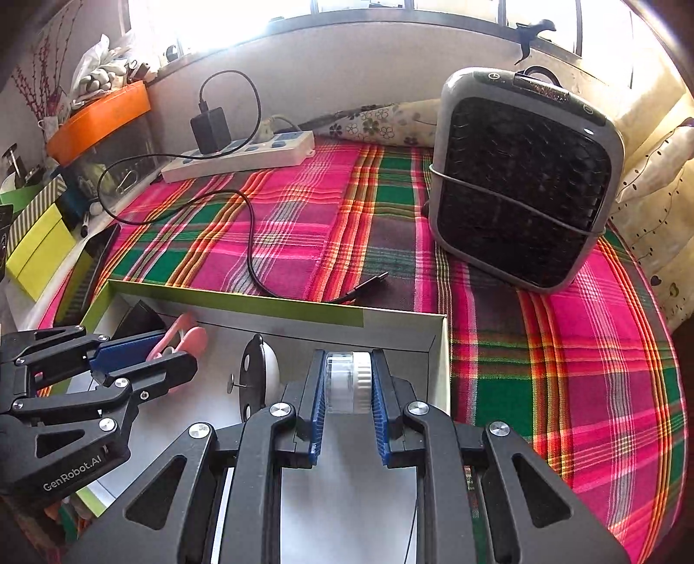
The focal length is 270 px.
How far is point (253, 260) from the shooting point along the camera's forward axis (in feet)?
0.642

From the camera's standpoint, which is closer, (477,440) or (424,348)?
(477,440)

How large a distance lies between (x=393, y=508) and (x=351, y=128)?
16.01 inches

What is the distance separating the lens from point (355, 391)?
0.100 m

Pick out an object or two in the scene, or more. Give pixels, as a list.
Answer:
- small clear-and-white ridged roll (349, 382)

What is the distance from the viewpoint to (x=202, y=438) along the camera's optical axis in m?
0.062

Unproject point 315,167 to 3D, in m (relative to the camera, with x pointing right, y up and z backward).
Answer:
(-0.035, 0.150, -0.298)

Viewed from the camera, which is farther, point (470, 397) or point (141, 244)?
point (141, 244)

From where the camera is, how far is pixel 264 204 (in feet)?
0.814

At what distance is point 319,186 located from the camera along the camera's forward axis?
26.3cm

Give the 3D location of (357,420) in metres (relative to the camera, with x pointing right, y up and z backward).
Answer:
(0.006, -0.062, -0.117)

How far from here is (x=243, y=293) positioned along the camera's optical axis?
0.175 meters

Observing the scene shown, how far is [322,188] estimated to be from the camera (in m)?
0.258

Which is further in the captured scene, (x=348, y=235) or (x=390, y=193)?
(x=390, y=193)

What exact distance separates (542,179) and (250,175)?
31.1 cm

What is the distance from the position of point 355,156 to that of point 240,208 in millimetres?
161

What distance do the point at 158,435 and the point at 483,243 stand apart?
0.230 m

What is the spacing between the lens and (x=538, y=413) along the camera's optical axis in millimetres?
106
